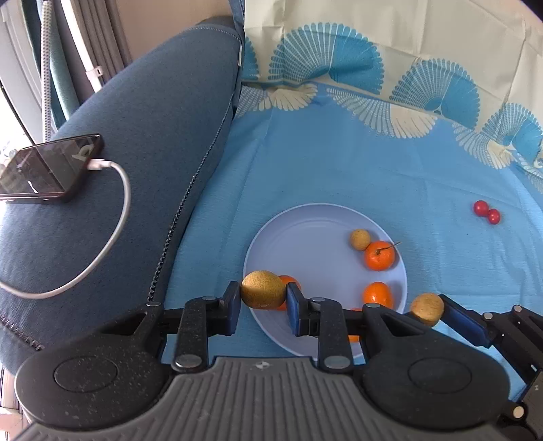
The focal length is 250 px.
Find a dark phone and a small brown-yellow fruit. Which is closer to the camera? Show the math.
Dark phone: at (51, 181), depth: about 16.3 cm
Small brown-yellow fruit: at (263, 290), depth: about 13.1 cm
Compare the depths: 13.1 < 16.3
Closer to the camera: small brown-yellow fruit
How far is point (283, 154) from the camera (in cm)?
40.9
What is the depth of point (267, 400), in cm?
4.7
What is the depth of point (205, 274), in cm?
28.5
